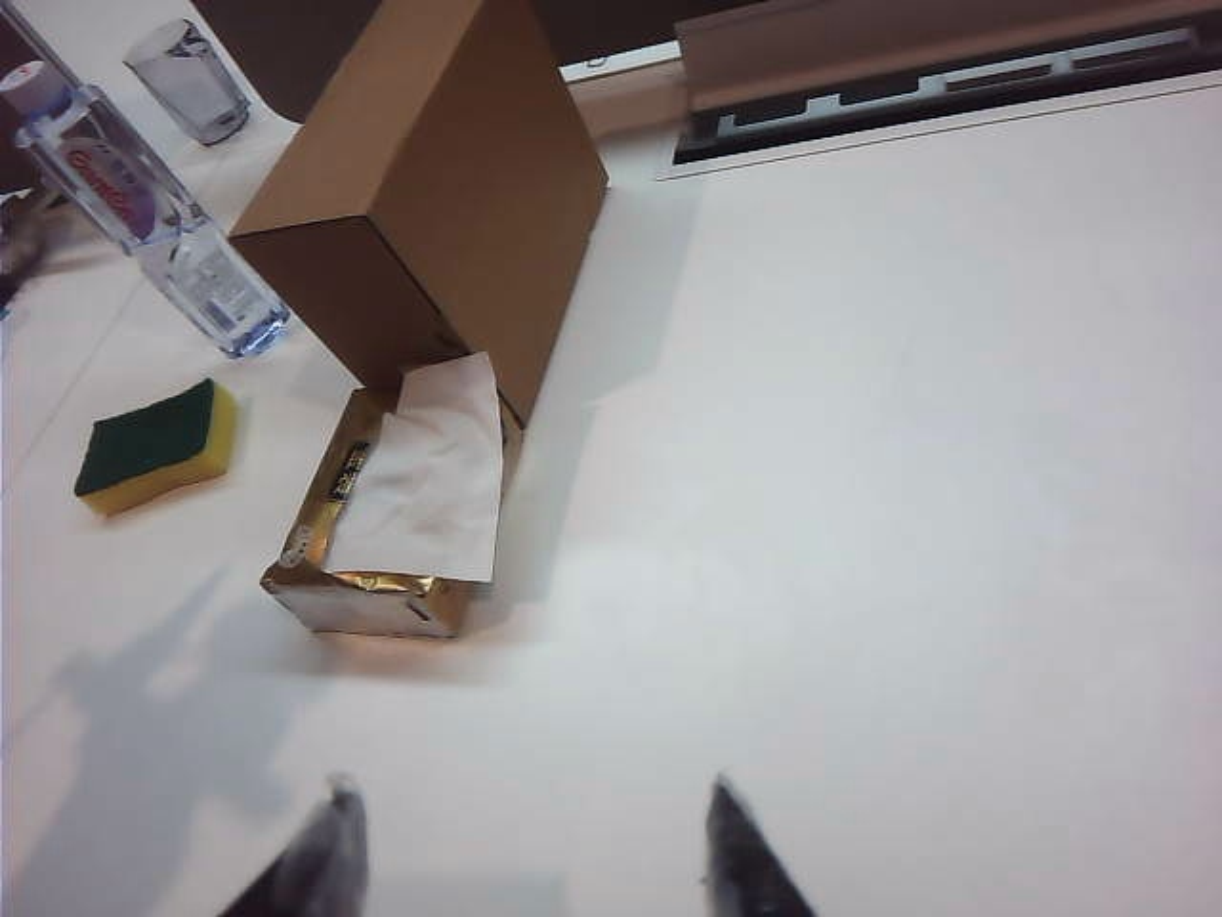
To set a cup down right next to the box at (422, 218), which side of the image should it go on, left or right?
left

If the camera turned toward the sponge and badly overshot, from which edge of the view would the sponge leave, left or right?
right

